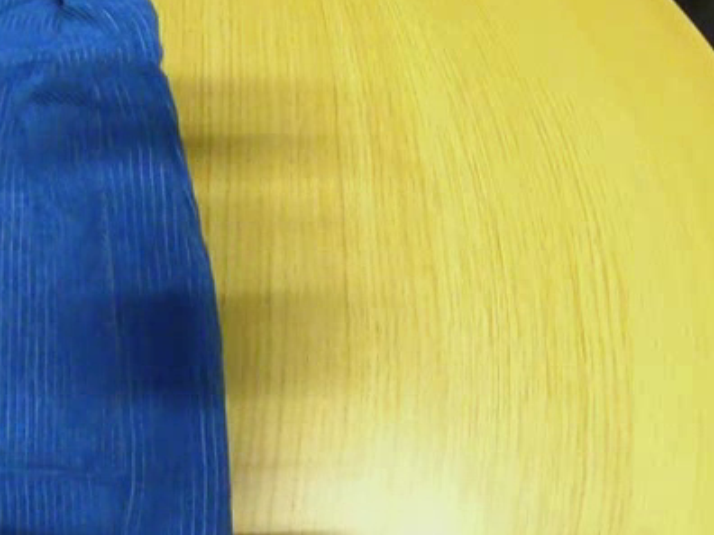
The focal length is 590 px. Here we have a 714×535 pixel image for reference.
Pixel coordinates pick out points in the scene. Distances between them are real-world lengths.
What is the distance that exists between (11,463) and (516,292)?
0.635ft

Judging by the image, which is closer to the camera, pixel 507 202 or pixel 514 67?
pixel 507 202

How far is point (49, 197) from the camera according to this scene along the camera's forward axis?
183 mm

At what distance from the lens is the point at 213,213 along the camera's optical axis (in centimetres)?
20.5

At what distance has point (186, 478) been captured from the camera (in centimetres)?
15.2

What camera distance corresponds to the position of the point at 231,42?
0.246 m

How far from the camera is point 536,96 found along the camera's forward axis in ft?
0.897

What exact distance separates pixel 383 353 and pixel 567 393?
3.06 inches

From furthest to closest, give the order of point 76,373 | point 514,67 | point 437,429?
1. point 514,67
2. point 437,429
3. point 76,373

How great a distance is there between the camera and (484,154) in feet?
0.807

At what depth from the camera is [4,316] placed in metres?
0.162

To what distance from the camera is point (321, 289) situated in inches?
7.95

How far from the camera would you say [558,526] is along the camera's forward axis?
0.189 meters

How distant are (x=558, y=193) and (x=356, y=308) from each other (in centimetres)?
11.8

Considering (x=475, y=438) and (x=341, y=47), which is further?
(x=341, y=47)

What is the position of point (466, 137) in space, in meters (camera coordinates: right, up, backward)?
(0.052, 0.063, -0.248)

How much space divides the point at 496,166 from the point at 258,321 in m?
0.131

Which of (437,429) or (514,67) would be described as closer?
(437,429)

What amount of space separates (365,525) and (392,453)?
2.8 centimetres

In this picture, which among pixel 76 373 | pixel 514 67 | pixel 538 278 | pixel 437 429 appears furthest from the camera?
pixel 514 67

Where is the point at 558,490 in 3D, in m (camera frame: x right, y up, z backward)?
(0.083, -0.084, -0.194)

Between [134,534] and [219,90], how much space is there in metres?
0.195

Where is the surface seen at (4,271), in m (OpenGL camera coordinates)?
(-0.117, 0.001, -0.169)
